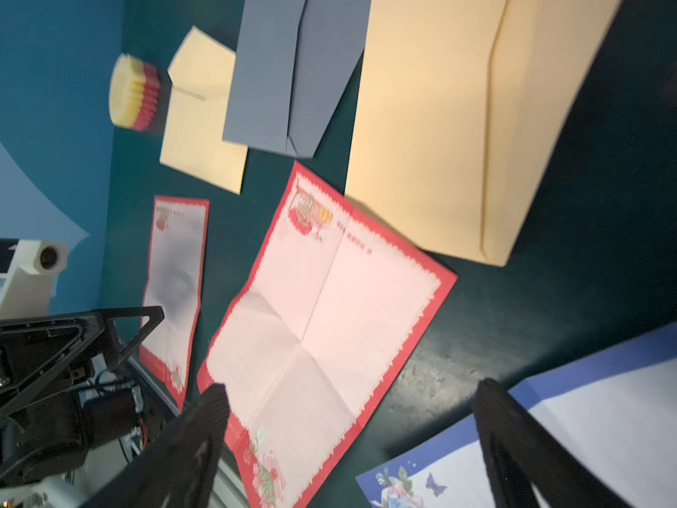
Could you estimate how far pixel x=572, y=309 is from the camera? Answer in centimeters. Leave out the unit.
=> 14.3
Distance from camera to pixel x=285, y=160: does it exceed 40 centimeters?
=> no
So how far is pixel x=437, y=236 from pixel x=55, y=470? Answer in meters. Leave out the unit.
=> 0.508
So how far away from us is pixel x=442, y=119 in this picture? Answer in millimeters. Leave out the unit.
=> 179
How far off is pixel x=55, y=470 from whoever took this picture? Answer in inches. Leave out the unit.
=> 14.1
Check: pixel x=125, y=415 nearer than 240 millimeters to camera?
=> no
